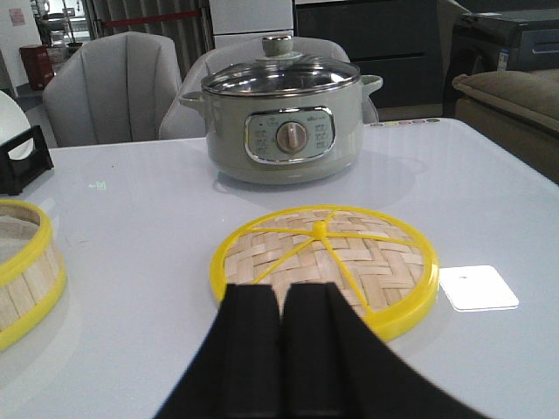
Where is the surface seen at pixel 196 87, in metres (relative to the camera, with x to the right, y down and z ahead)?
(-0.187, -0.263, 1.013)

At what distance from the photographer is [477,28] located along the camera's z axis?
201.3cm

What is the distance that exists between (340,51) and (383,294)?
0.781 m

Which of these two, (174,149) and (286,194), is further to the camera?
(174,149)

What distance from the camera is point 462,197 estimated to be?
565 millimetres

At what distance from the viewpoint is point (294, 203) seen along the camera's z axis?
22.97 inches

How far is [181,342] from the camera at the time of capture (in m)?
0.364

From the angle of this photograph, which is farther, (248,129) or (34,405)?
(248,129)

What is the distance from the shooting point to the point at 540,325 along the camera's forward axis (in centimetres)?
35.3

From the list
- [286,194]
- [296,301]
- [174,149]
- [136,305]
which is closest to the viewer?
[296,301]

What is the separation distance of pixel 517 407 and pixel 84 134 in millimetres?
1587

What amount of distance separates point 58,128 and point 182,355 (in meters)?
1.408

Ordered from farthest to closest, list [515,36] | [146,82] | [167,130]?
[515,36] > [146,82] > [167,130]

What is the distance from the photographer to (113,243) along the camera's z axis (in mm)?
522

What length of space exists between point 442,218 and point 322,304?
1.487 ft

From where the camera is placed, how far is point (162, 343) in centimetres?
36.5

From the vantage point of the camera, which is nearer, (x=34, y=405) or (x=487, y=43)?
(x=34, y=405)

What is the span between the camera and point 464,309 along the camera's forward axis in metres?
0.376

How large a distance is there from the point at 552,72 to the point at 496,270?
5.194 feet

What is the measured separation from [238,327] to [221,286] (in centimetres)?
30.7

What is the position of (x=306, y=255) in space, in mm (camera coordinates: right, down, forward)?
(27, 52, 400)

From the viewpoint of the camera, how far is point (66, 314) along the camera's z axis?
40.9 cm

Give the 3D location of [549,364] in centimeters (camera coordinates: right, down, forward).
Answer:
(20.0, 12.1, 31.7)
